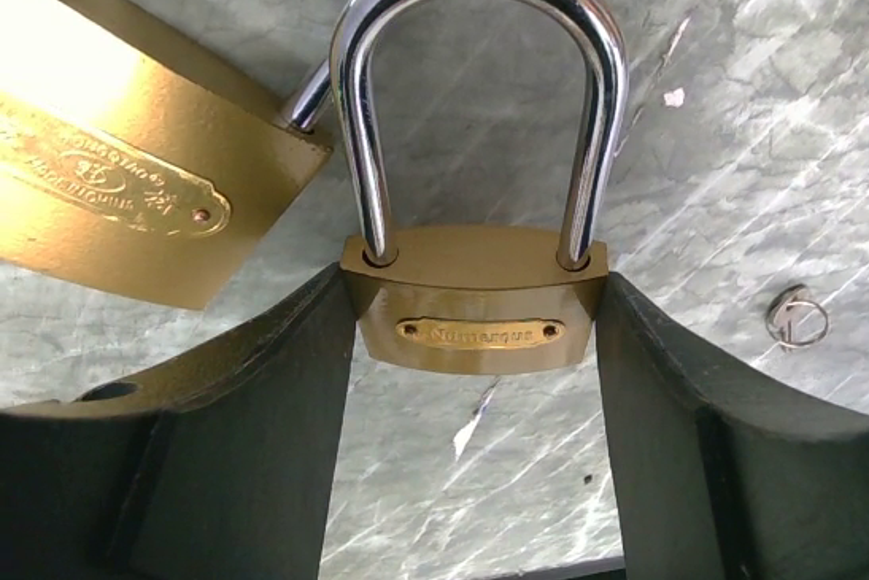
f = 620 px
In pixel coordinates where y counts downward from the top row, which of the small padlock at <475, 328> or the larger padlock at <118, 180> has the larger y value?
The small padlock
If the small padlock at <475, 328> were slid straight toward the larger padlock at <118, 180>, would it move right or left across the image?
Left
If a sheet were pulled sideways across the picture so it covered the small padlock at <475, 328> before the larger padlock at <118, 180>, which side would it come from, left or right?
Right
